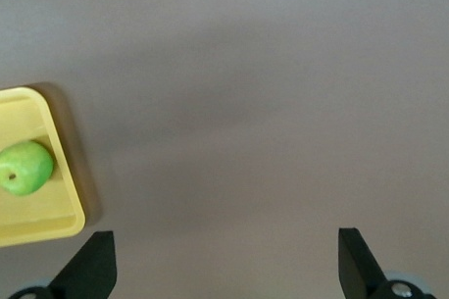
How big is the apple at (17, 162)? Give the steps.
Real size ≈ 7.7 cm
Opposite edges: (4, 149), (41, 186)
Size in pixels = √((41 - 4)² + (186 - 149)²) = 52 px
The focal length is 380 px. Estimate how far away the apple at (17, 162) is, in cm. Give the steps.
Depth = focal length · real size / size in pixels = 380 · 7.7 / 52 = 56.3 cm
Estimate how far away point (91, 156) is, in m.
0.630
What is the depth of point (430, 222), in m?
0.652
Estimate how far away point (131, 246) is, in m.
0.677
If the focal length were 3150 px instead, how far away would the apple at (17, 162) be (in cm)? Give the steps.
Depth = focal length · real size / size in pixels = 3150 · 7.7 / 52 = 466.4 cm
